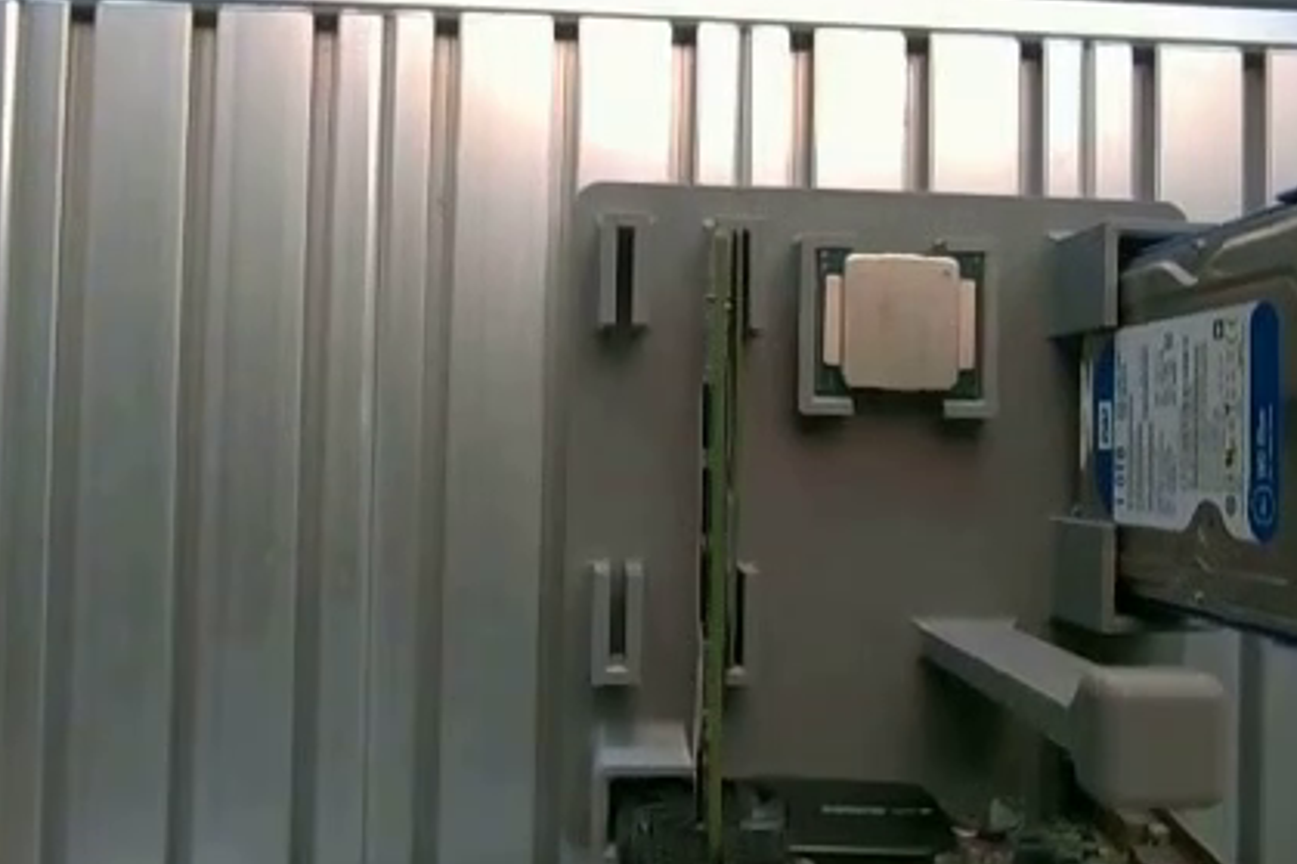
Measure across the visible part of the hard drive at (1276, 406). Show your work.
True size ≈ 10.2 cm
Edge pixels: (1265, 628), (1287, 204)
Apparent size = sqrt((1287 - 1265)^2 + (628 - 204)^2) = 425 px
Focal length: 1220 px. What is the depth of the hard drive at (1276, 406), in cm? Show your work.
Distance from the camera = focal length * true size / apparent size = 1220 * 10.2 / 425 = 29.3 cm
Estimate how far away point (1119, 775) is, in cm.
26.5
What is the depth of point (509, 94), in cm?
40.7
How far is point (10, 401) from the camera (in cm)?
39.3
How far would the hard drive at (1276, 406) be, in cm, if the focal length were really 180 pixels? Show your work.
Distance from the camera = focal length * true size / apparent size = 180 * 10.2 / 425 = 4.3 cm
